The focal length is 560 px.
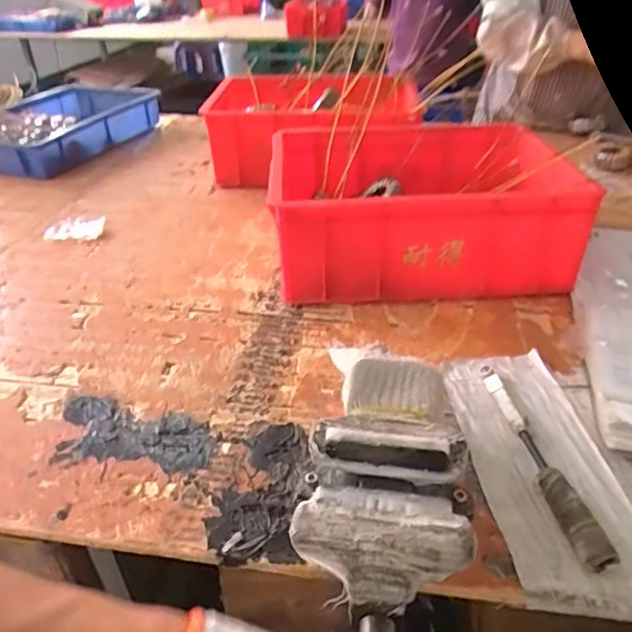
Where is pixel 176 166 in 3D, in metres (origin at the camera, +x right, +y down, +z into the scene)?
(-0.290, -0.310, 1.173)

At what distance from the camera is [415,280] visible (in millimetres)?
735

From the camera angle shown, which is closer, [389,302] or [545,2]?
[389,302]

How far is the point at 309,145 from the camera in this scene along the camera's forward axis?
0.91 metres

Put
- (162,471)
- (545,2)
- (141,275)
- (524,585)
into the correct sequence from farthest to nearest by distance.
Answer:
(545,2)
(141,275)
(162,471)
(524,585)

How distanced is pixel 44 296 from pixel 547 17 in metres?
1.06

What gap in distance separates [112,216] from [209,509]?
657mm

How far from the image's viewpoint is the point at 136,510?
492mm

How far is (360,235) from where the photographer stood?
27.01 inches

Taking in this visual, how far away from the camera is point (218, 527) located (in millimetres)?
473

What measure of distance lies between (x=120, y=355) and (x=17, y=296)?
228 mm

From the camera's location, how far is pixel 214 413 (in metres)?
0.58

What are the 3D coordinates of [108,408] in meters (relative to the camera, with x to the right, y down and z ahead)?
(-0.217, 0.097, 0.590)

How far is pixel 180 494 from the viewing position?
503 mm

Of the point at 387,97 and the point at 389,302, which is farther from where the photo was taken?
the point at 387,97

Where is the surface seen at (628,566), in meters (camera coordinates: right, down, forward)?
(0.241, 0.194, 0.436)

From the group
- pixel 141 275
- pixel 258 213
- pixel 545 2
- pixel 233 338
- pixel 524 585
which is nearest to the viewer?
pixel 524 585

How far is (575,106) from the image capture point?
1208mm

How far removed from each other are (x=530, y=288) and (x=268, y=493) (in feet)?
1.47

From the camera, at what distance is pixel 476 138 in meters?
0.88

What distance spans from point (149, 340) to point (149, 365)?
4.7cm

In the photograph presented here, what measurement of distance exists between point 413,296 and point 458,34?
71.7 centimetres

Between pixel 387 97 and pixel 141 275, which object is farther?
pixel 387 97
